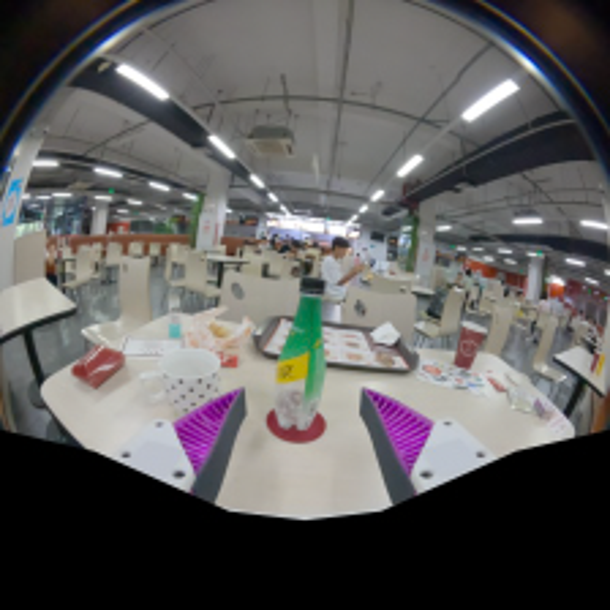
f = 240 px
**Question:** Is the person at [339, 268] nearer to the camera than the red cup at [469, 347], or the other way round? Answer in JSON.
**Answer:** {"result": "red cup"}

**Question:** Is the white table at [295, 477] nearer to the camera than the spot at [205, 439], or the other way round? Answer in JSON.
**Answer:** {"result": "spot at [205, 439]"}

**Question:** Is the spot at [279, 129] nearer to the camera than the tray at [363, 352], or the other way round? Answer in JSON.
**Answer:** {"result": "tray at [363, 352]"}

**Question:** Is the red round coaster at [298, 434] nearer to the camera than the spot at [232, 151], or the other way round? Answer in JSON.
**Answer:** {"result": "red round coaster at [298, 434]"}

**Question:** Is the spot at [148, 306] nearer to the camera than the spot at [330, 151], or the other way round? Answer in JSON.
**Answer:** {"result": "spot at [148, 306]"}

**Question:** Is the spot at [461, 336] nearer to the camera than the spot at [249, 227], or the other way round? Answer in JSON.
**Answer:** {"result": "spot at [461, 336]"}

**Question:** How far is the tray at [363, 352] to the spot at [461, 336], in centimeters? Answer in JSON.
**Answer:** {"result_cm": 29.6}

